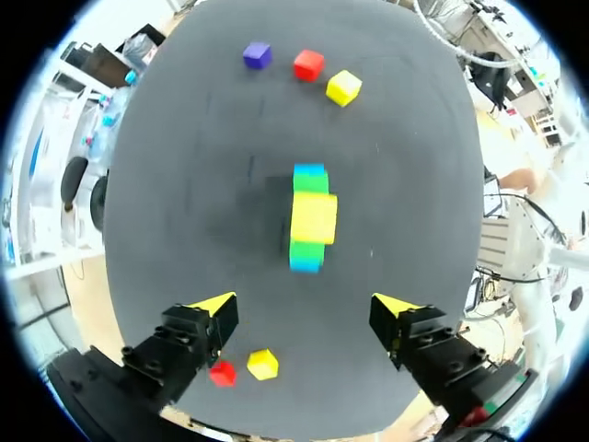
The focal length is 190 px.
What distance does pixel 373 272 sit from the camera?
0.230m

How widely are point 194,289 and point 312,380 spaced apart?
0.233 metres

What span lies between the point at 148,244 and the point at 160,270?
0.141ft

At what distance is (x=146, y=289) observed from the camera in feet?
0.737

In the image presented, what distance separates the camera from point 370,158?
22.2 cm

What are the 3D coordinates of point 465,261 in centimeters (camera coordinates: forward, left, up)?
(23.3, -26.7, -6.0)

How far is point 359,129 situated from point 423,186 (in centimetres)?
11.6

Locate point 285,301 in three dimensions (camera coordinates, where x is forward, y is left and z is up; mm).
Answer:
(230, 22, -96)

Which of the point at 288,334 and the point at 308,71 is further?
the point at 288,334

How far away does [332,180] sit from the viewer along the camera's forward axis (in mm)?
223

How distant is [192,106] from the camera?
21.3 centimetres

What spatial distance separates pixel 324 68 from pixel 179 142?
23.4 centimetres

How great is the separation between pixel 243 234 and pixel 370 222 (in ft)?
0.504

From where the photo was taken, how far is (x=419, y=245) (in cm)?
22.9

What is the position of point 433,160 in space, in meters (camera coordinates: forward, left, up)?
(0.223, -0.187, 0.093)

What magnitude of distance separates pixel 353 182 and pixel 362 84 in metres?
0.154

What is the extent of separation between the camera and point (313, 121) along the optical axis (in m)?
0.218

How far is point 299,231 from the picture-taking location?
0.444 ft

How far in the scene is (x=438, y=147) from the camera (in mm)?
223
